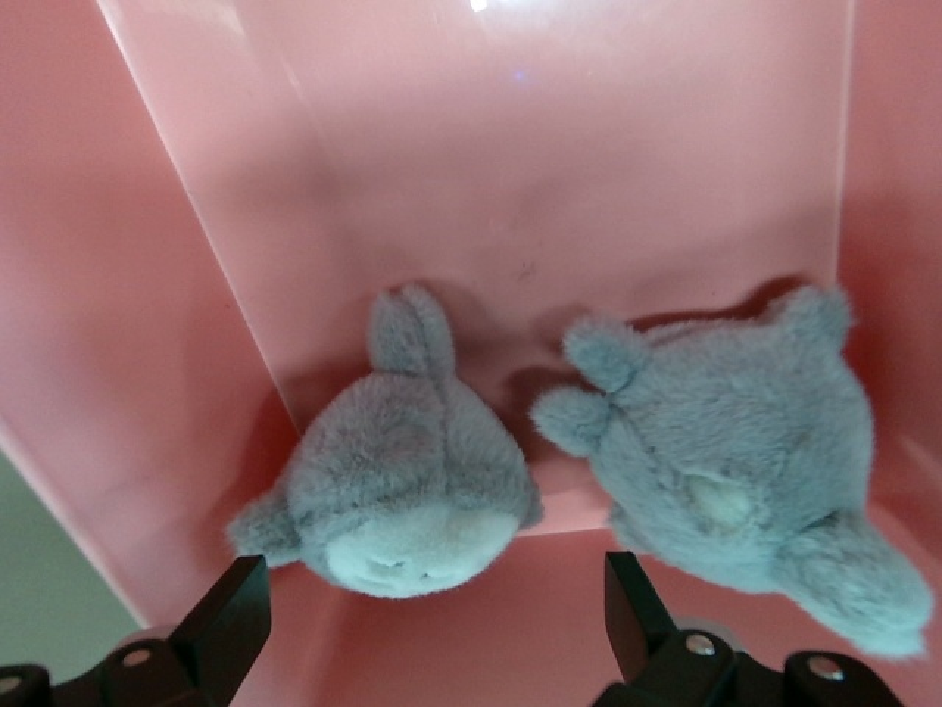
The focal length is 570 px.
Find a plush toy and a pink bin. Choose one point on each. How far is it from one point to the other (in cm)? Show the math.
Plush toy: pixel (724, 435), depth ≈ 16.3 cm
Pink bin: pixel (227, 168), depth ≈ 19.7 cm
Offset across the image ≈ 18.1 cm
Depth offset = 19.7 - 16.3 = 3.4 cm
Straight-line distance = √(offset across the image² + depth offset²) = √(18.1² + 3.4²) = 18.4 cm
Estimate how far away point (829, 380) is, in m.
0.17
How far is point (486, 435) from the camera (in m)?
0.20
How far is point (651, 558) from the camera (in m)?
0.24
